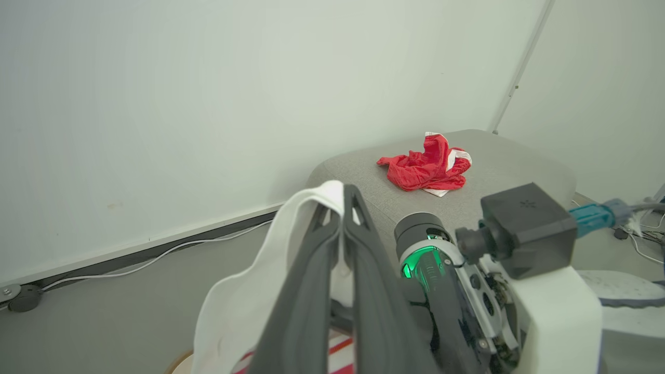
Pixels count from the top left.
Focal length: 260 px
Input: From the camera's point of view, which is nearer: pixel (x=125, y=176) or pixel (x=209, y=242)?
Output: pixel (x=125, y=176)
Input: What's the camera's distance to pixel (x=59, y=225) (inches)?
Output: 19.3 inches
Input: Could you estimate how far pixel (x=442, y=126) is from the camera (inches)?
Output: 49.5 inches
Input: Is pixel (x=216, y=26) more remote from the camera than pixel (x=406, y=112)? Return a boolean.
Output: false
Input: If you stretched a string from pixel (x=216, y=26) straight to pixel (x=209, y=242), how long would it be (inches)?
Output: 21.9 inches
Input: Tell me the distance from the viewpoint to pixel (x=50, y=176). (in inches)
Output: 17.5 inches
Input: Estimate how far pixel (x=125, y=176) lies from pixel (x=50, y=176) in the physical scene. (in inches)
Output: 4.7 inches
